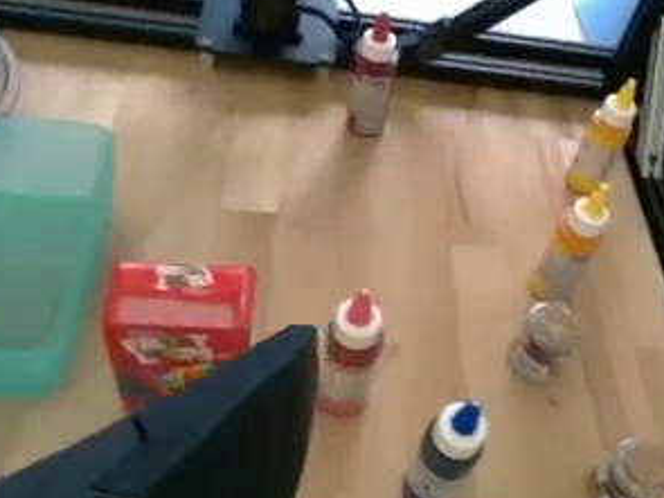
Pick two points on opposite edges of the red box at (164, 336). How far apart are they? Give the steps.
Real size ≈ 7.1 cm
Opposite edges: (104, 336), (248, 336)
Apparent size = 248 - 104 = 144 px
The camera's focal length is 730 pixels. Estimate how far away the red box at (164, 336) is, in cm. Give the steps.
Depth = focal length * real size / apparent size = 730 * 7.1 / 144 = 36.0 cm
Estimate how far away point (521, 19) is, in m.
0.821
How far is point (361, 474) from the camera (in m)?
0.462
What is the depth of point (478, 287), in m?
0.579
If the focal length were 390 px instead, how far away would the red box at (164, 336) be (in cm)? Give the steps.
Depth = focal length * real size / apparent size = 390 * 7.1 / 144 = 19.2 cm
